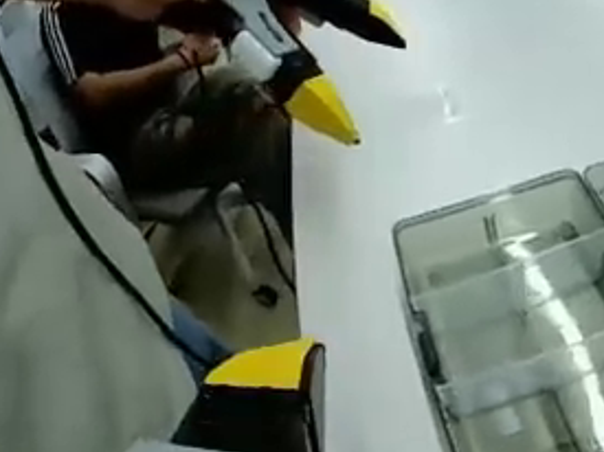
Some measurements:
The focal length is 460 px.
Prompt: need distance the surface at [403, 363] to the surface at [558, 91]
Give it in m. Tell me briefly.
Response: Going straight from the surface at [403, 363] to the surface at [558, 91] covers 0.272 metres.

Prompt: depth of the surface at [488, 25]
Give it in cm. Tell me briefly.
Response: The camera sees the surface at [488, 25] at a depth of 45.0 centimetres.

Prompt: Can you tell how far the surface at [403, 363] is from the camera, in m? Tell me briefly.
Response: The distance between the lens and the surface at [403, 363] is 0.262 metres.

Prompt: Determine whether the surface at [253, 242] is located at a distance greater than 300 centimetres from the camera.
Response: no

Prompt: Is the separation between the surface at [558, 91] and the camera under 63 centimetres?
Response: yes

